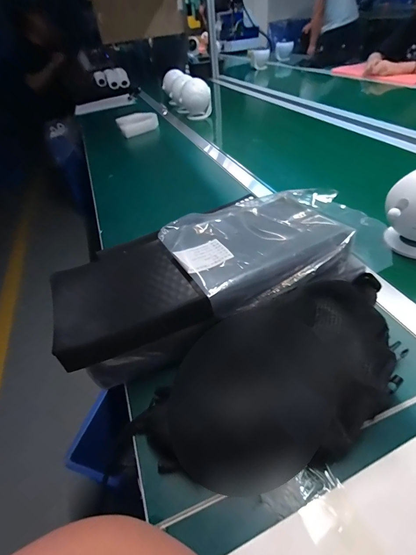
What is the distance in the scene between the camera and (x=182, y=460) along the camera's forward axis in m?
0.28

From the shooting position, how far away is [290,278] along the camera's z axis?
0.34 m

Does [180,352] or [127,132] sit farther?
[127,132]

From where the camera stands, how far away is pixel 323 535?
0.774ft

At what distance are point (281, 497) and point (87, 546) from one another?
0.513 ft

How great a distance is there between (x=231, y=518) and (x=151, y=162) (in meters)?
1.24

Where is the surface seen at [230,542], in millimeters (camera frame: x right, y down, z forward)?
(18, 216, 238)

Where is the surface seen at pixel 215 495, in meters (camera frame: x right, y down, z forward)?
(0.007, 0.197, 0.264)

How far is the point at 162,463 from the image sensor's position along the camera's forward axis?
283 mm

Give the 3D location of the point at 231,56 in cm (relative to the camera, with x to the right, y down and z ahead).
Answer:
(19.3, -178.3, 235.3)

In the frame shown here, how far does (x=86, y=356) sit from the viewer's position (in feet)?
0.98

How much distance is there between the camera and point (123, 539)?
21.5cm

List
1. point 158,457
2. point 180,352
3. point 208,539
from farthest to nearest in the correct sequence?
point 180,352
point 158,457
point 208,539

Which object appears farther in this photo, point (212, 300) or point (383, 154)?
point (383, 154)

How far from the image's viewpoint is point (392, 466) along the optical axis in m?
0.26

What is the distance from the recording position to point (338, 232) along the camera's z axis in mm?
347

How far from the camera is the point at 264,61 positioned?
176.3 centimetres

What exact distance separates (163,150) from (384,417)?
3.951ft

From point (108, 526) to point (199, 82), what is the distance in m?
1.25

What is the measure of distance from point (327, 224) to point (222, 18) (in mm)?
2458

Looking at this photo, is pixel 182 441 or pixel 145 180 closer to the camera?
pixel 182 441

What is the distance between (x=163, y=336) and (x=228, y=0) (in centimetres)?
259.0

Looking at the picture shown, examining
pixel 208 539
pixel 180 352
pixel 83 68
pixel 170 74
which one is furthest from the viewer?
pixel 83 68
